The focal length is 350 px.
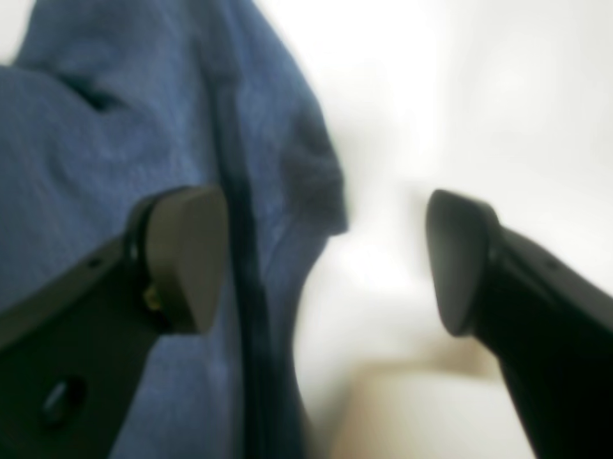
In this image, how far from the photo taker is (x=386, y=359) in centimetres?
17.9

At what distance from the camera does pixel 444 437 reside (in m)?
0.169

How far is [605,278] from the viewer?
0.439 feet

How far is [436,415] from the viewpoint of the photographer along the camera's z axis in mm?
171

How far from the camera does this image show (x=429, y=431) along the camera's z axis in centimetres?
17.3

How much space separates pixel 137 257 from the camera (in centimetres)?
7.6

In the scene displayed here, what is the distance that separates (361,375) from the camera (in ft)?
0.605
